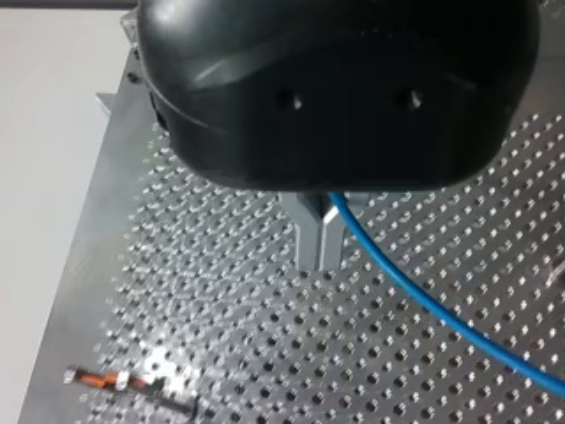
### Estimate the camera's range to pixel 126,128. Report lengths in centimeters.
53.4 centimeters

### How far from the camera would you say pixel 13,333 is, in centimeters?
45.4 centimeters

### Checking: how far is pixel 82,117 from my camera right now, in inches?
21.9 inches

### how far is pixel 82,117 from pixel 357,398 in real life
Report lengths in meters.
0.386 meters

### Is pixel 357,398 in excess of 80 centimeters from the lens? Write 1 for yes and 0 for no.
0

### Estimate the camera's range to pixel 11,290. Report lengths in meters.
0.471 meters

